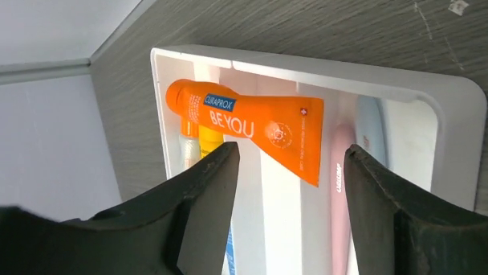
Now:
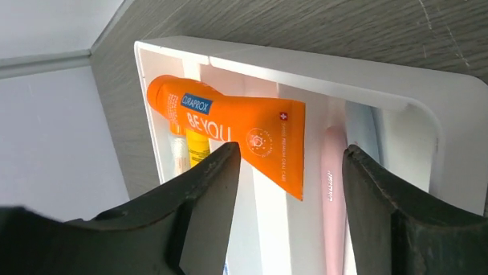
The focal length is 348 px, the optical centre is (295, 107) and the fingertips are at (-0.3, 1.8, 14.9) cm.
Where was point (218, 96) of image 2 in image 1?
[239, 96]
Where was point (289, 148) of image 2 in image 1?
[307, 140]
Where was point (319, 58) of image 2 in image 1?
[332, 63]
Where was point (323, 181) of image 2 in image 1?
[332, 174]
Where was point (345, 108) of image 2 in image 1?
[355, 106]
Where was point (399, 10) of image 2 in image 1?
[404, 23]
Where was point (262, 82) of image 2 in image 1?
[278, 83]
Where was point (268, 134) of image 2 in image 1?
[289, 128]
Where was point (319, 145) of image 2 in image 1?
[330, 139]
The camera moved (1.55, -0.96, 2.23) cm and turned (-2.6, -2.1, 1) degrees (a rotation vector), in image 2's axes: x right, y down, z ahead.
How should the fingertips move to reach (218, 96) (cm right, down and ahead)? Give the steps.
Match in image 1: (239, 96)
Lens distortion: small
With the camera's turn undone = (239, 96) rotated by (2.6, 2.1, -1) degrees = (252, 81)
Parallax in x = 252 − 218 = 34 px
Pixels from centre = 252 − 295 = -43 px
Depth = (focal length × move right − pixels from centre × move ahead) ÷ parallax = (348 × 1.55 − (-43) × 2.23) ÷ 34 = (539.4 − (-95.89)) ÷ 34 = 635.29 ÷ 34 = 18.7 cm
Right of the camera = (x − centre x) × depth ÷ focal length = (218 − 295) × 18.7 ÷ 348 = -4.1 cm
Down from the camera = (y − centre y) × depth ÷ focal length = (96 − 107) × 18.7 ÷ 348 = -0.6 cm
Offset = (right, down, depth) − fingertips = (-4.1, -0.6, 18.7) − (-0.3, 1.8, 14.9) = (-3.8, -2.4, 3.8) cm
Between the fingers? no
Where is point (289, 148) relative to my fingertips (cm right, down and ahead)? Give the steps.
Match in image 1: (307, 140)
Lens distortion: small
With the camera's turn undone = (307, 140) rotated by (2.6, 2.1, -1) degrees = (320, 124)
Parallax in x = 320 − 289 = 31 px
Pixels from centre = 320 − 295 = 25 px
Depth = (focal length × move right − pixels from centre × move ahead) ÷ parallax = (348 × 1.55 − 25 × 2.23) ÷ 31 = (539.4 − 55.75) ÷ 31 = 483.65 ÷ 31 = 15.6 cm
Right of the camera = (x − centre x) × depth ÷ focal length = (289 − 295) × 15.6 ÷ 348 = -0.3 cm
Down from the camera = (y − centre y) × depth ÷ focal length = (148 − 107) × 15.6 ÷ 348 = 1.8 cm
Offset = (right, down, depth) − fingertips = (-0.3, 1.8, 15.6) − (-0.3, 1.8, 14.9) = (0.0, 0.0, 0.7) cm
Between the fingers? yes
